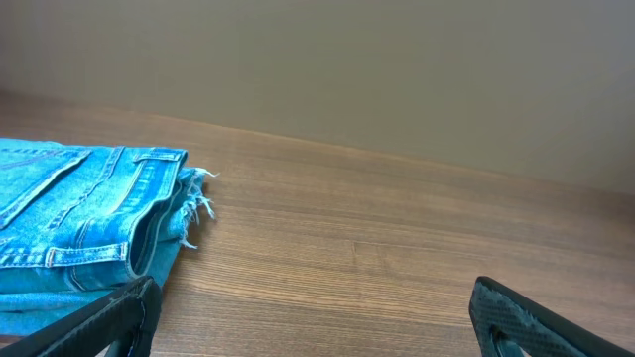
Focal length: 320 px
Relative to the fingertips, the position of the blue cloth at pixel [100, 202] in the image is higher.
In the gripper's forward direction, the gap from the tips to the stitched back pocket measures 218 millimeters.
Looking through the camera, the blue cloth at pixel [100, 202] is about 290 millimeters away.
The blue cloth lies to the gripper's left.
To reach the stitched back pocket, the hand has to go left.
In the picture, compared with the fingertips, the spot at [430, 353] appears lower.
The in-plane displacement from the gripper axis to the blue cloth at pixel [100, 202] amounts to 197 millimeters left and 75 millimeters down.
